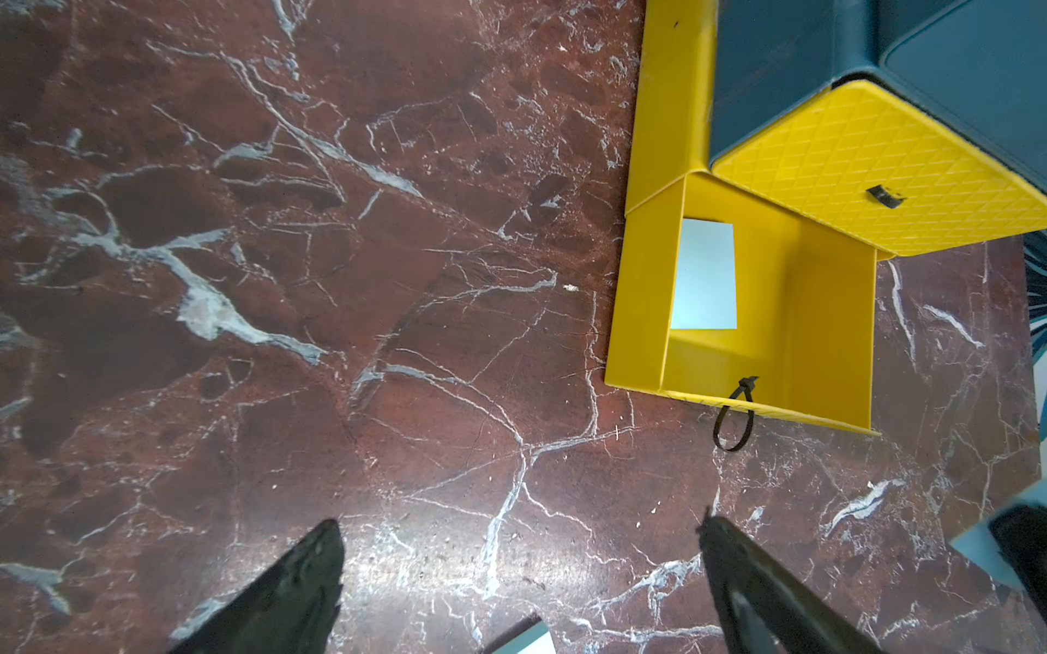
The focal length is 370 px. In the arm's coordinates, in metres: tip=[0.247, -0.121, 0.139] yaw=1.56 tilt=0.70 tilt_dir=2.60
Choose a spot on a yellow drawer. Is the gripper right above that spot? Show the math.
Yellow drawer: pixel (856, 141)
Spot straight below the gripper: (436, 447)
Error right in the image: about 0.160 m
Error up in the image: about 0.136 m
Image right, in the arm's axes = (cos(yaw), sin(yaw)) = (cos(1.56), sin(1.56)) = (0.011, 1.000)
Image up, in the arm's axes = (-sin(yaw), cos(yaw)) = (-1.000, 0.011)
Move = error right * image right + error up * image up = 0.160 * (0.011, 1.000) + 0.136 * (-1.000, 0.011) = (-0.134, 0.161) m
New position = tip + move = (0.247, -0.121) + (-0.134, 0.161) = (0.113, 0.040) m
Length of the move = sqrt((-0.134)^2 + 0.161^2) = 0.209 m
Lined up (within 0.02 m)? 0.209 >= 0.02, so no
